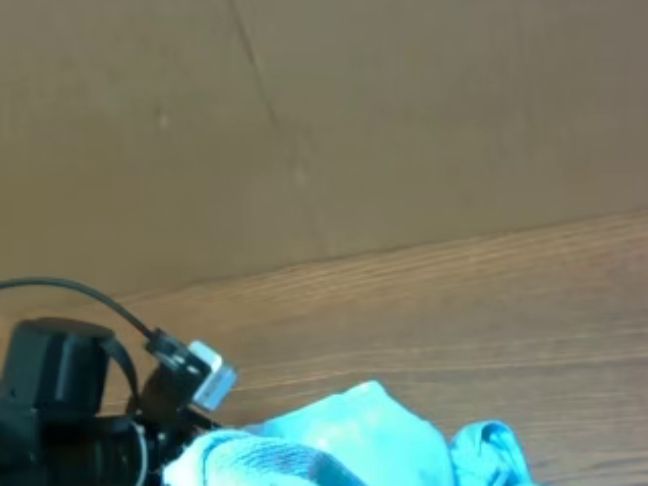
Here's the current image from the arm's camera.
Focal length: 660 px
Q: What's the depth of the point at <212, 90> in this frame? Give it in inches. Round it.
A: 23 in
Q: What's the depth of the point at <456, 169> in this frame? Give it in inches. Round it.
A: 26 in
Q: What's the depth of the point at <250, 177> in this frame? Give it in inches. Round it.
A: 26 in
